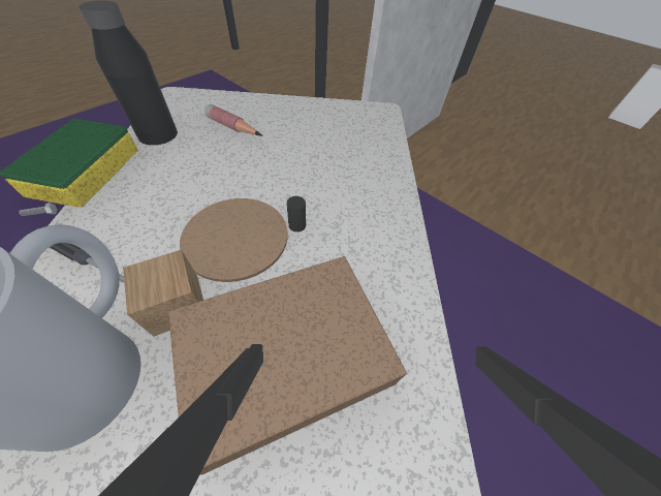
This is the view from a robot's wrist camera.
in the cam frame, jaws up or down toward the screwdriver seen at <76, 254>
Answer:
Up.
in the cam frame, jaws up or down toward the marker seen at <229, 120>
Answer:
Up.
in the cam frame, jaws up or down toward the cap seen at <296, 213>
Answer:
Up.
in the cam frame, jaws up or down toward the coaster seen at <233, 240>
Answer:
Up.
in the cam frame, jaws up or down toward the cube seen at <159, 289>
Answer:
Up.
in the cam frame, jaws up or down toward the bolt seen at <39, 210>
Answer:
Up.
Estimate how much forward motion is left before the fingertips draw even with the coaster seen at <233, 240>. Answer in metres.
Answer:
Roughly 0.126 m.
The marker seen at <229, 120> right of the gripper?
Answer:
No.
